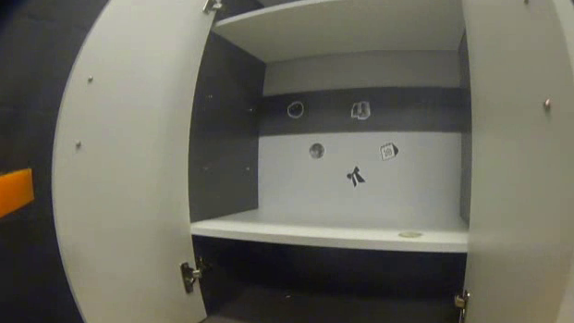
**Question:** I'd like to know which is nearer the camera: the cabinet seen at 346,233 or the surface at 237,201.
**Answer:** cabinet seen at 346,233

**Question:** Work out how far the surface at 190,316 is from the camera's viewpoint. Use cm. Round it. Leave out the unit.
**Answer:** 46

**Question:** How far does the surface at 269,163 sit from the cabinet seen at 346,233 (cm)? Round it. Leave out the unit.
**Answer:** 35

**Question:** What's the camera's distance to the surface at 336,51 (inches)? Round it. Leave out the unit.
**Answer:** 26

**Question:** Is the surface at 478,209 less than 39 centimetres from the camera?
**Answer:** yes

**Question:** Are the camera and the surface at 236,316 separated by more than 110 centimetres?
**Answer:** no

